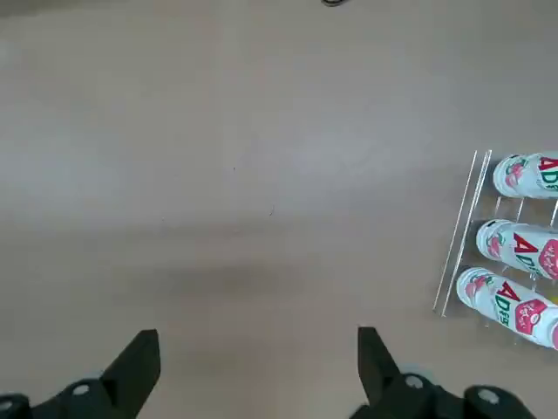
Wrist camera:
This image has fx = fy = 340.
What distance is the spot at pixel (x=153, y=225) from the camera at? About 594 mm
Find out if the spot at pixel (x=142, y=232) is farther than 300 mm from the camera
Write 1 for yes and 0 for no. 1
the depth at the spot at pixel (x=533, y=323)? About 416 mm
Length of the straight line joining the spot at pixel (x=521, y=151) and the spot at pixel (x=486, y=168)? About 65 mm
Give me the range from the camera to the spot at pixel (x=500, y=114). About 563 mm
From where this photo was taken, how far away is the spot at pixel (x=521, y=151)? About 567 mm
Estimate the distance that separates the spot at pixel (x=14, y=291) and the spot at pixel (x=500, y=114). About 910 mm
